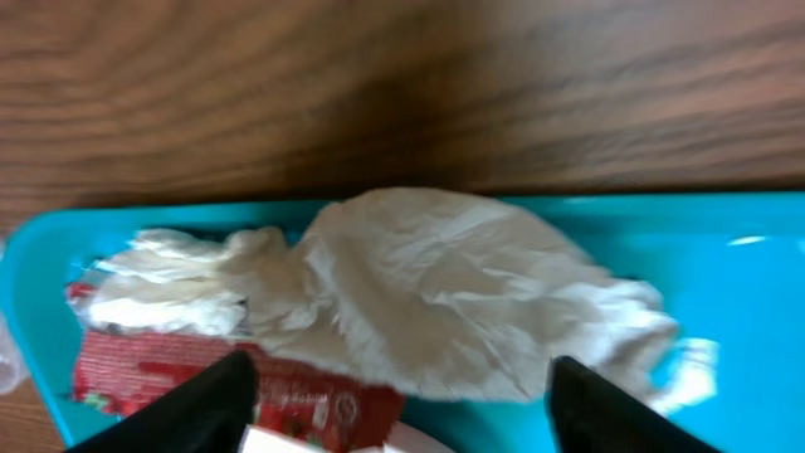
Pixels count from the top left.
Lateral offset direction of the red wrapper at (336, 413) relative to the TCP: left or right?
Left.
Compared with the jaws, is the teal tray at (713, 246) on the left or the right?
Looks like right.
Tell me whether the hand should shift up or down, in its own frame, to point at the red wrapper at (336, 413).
You'd move down.
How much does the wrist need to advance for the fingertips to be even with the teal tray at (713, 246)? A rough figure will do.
About 3 cm.
